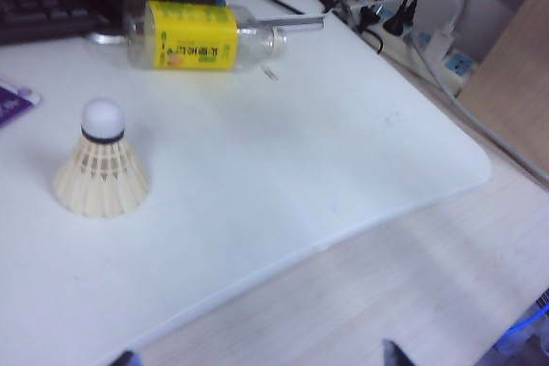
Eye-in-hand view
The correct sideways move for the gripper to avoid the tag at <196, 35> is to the right.
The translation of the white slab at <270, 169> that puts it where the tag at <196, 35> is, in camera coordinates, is 7.6 cm to the left, 13.4 cm up and 2.4 cm forward.
